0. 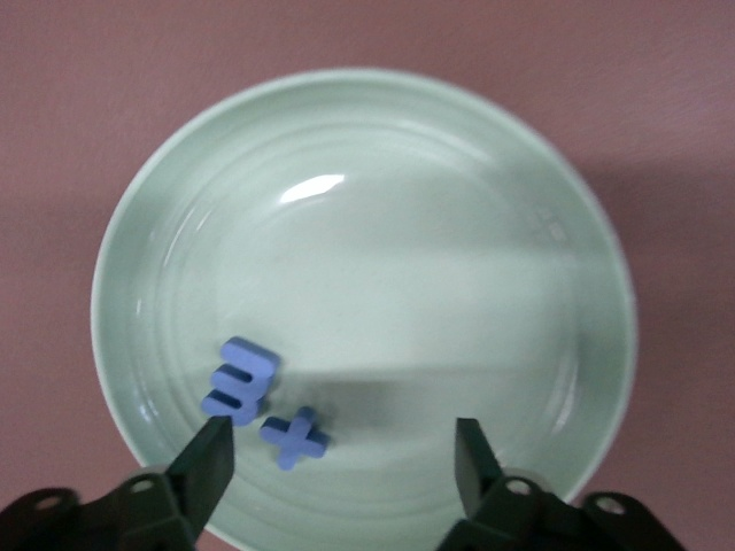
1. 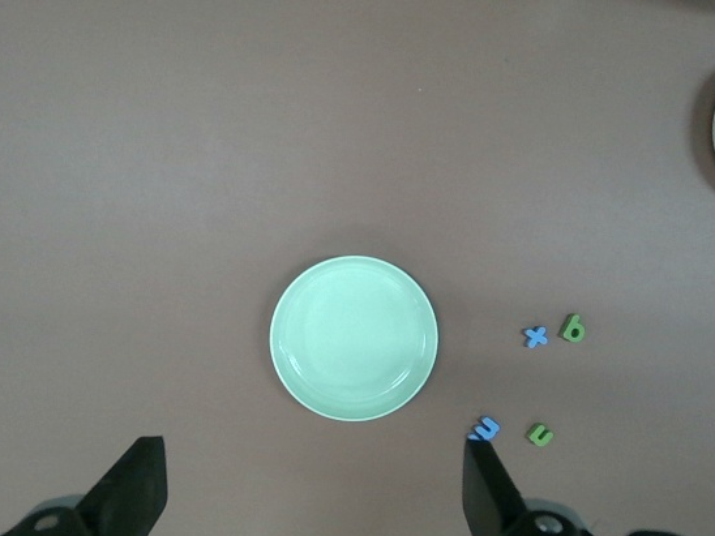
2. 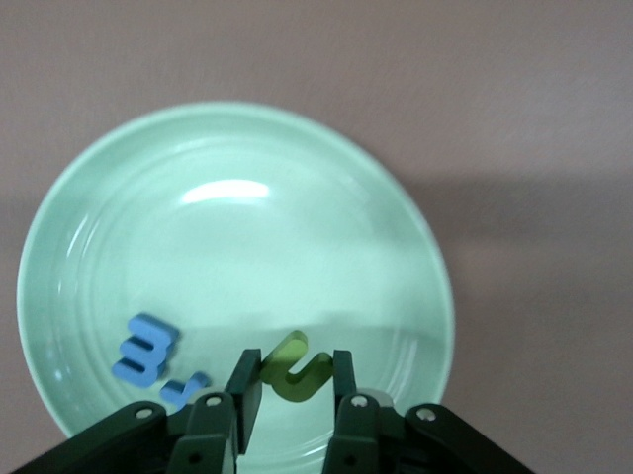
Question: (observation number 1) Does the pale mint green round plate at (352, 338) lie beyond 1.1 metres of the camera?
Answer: No.

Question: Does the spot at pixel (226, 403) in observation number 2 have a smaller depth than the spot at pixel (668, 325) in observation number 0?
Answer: Yes.

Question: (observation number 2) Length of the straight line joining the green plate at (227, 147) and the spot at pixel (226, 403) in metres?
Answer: 0.111 metres.

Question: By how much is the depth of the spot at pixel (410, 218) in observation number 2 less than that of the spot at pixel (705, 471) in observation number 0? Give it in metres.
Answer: 0.036 metres.

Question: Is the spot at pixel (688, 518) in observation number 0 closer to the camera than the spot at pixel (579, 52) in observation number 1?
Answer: Yes.

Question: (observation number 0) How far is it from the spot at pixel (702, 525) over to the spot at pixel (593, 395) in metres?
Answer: 0.099 metres.

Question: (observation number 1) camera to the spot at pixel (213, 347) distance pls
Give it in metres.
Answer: 0.619 metres.

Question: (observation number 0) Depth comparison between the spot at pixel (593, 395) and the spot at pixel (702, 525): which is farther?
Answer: The spot at pixel (702, 525).

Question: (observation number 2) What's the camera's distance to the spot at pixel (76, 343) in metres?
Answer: 0.196 metres.

